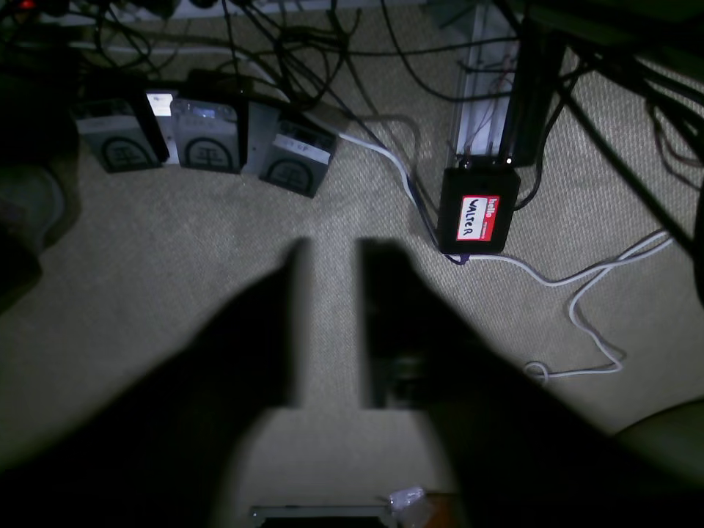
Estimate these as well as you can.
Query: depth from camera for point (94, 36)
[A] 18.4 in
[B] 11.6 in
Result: [A] 18.4 in
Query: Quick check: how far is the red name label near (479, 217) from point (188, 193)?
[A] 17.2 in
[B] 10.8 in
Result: [A] 17.2 in
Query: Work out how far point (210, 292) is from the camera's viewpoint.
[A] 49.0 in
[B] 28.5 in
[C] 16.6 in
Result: [B] 28.5 in
